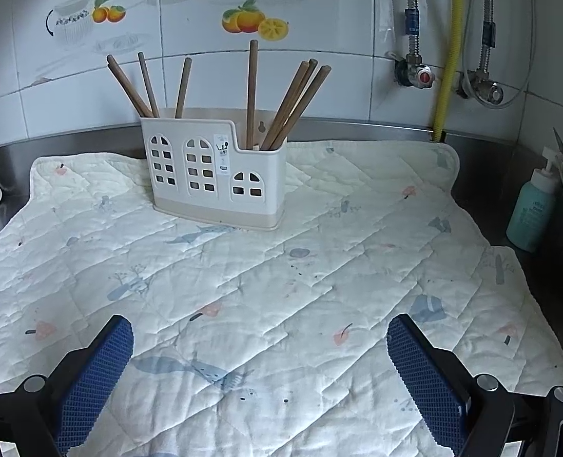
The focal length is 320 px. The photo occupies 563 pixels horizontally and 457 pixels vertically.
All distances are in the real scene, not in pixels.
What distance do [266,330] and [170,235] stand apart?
0.196 metres

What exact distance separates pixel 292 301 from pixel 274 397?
4.15 inches

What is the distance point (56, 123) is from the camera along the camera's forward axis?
1.532 feet

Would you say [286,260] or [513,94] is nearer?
[286,260]

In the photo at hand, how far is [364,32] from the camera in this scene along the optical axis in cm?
40.6

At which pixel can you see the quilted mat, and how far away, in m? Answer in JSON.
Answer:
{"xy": [259, 291], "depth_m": 0.312}

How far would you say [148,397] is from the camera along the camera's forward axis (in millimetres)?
203

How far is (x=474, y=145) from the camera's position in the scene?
1.546 feet

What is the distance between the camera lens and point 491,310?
27.9cm

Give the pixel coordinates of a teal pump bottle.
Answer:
(534, 209)

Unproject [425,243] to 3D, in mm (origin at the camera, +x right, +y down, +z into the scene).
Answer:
(189, 19, 386)

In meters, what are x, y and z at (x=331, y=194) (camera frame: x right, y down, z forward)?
(0.079, -0.053, 0.494)

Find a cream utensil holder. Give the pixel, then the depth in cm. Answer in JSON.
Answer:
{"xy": [215, 176], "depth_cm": 38.3}

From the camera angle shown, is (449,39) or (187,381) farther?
(449,39)

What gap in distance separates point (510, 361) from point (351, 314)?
17.3 cm

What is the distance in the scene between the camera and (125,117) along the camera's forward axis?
1.554 ft

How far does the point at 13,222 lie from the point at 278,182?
1.532ft

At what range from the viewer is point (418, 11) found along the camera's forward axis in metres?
0.351

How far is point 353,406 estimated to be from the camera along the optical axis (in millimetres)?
205
